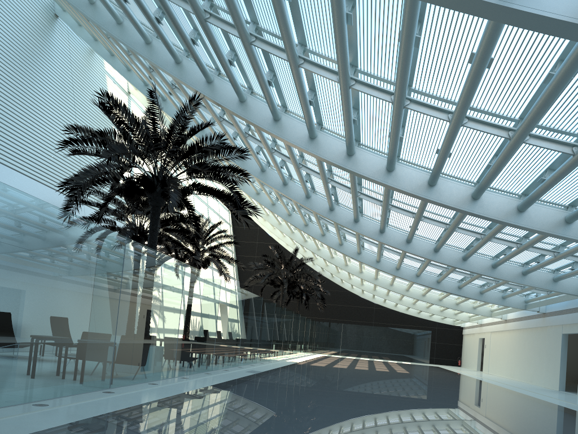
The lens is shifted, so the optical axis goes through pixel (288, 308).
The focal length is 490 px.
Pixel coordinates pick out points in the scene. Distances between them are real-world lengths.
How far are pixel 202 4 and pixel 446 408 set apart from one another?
9056mm

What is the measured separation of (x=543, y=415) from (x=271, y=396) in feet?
19.7

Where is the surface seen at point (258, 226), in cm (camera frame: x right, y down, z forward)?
(-271, -719, 4329)

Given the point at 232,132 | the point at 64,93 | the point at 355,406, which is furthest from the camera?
the point at 64,93

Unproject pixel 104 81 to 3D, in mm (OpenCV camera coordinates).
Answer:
(-8578, -10549, 22837)

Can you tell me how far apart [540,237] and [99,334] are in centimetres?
998

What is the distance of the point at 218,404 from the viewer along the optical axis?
8141 millimetres

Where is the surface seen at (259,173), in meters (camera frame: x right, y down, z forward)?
(-1.06, -4.85, 17.64)

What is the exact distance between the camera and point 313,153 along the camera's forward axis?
437 inches

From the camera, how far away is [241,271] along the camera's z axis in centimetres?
4324

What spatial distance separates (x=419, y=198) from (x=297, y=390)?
16.8ft

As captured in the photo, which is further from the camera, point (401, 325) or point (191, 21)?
point (401, 325)

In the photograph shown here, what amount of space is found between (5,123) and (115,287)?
430 inches

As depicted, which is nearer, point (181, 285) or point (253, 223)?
point (181, 285)

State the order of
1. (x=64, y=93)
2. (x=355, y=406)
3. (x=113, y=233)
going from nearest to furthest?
(x=113, y=233), (x=355, y=406), (x=64, y=93)

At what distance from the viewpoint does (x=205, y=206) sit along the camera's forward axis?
36285 millimetres

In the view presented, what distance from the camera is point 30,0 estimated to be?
59.0ft

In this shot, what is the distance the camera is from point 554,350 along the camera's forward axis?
66.3 feet

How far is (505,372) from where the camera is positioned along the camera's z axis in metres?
27.1

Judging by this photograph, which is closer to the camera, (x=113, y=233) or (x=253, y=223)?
(x=113, y=233)

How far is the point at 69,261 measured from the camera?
7.07 meters

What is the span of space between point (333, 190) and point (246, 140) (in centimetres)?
312

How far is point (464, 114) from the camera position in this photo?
24.2 ft
